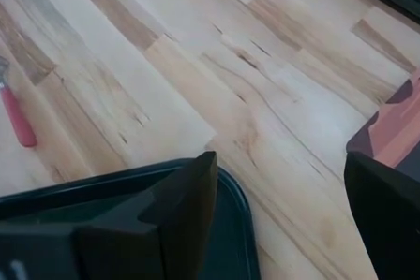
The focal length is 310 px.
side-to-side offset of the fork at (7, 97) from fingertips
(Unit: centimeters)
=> Left: 33.8 cm
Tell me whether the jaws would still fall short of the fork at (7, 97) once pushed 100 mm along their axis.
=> Yep
